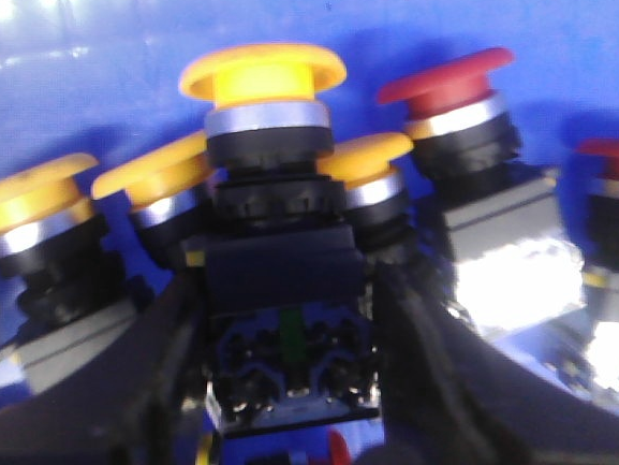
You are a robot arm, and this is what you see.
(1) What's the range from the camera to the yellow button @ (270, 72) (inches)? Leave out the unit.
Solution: 4.4
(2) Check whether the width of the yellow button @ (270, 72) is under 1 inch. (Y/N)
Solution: Y
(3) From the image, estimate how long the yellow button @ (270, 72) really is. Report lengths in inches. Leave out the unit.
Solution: 1.5
